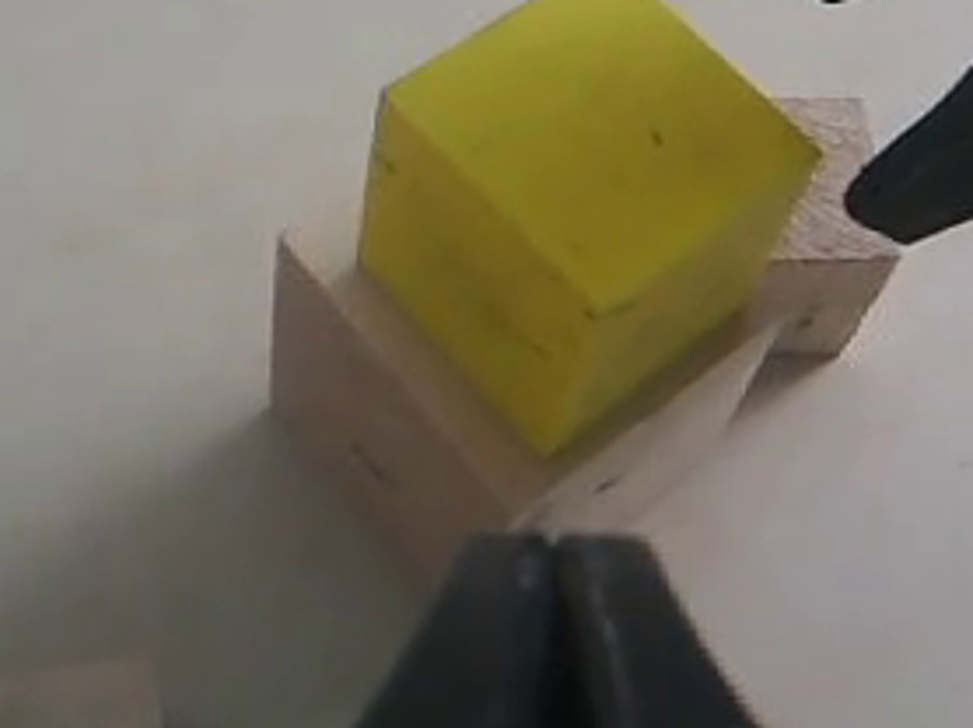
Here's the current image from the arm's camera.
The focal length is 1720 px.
Estimate the distance between the camera and the yellow cube at (582, 180).
a) 309mm b) 146mm c) 213mm
Answer: a) 309mm
Estimate the yellow cube at (582, 180)'s real width, not how big it looks in the image.
a) 771mm b) 172mm c) 81mm d) 364mm
Answer: c) 81mm
